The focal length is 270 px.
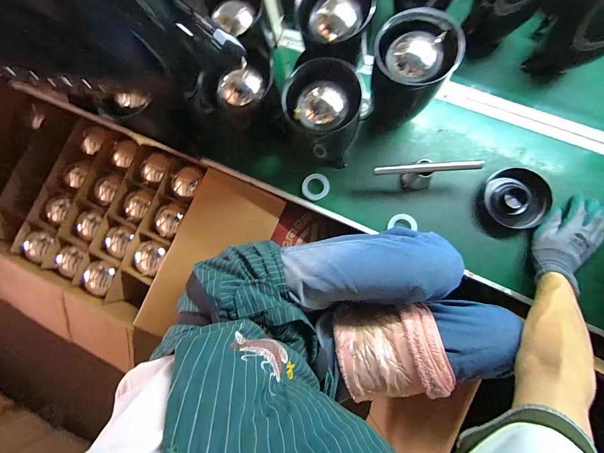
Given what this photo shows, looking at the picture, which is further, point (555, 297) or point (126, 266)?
point (126, 266)

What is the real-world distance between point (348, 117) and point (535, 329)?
0.427 m

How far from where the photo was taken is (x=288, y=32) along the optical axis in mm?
636

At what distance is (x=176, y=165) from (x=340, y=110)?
1.558 ft

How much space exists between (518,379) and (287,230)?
1.612 feet

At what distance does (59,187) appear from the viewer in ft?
2.498

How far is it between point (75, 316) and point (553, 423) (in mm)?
994

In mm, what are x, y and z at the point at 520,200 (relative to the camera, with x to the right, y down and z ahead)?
(444, -53, 541)

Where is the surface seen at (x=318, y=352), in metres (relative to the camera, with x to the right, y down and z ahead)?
(0.028, 0.216, 0.456)

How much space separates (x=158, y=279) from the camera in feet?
2.148

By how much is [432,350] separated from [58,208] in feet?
3.262

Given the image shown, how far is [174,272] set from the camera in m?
0.661

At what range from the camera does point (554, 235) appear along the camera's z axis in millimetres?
503

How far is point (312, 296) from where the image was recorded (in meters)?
0.488

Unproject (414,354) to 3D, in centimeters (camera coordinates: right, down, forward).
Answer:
(17.8, 20.3, 42.2)

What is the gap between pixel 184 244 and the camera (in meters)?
0.663

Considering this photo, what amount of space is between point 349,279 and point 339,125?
0.264 meters

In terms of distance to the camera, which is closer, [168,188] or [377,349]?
[377,349]

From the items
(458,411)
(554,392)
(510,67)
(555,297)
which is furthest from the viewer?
(510,67)

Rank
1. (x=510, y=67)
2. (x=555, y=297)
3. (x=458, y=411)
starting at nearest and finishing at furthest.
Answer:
(x=555, y=297) < (x=458, y=411) < (x=510, y=67)

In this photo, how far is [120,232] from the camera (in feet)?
2.430

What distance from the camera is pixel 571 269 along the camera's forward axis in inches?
18.50

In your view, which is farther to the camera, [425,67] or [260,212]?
[260,212]
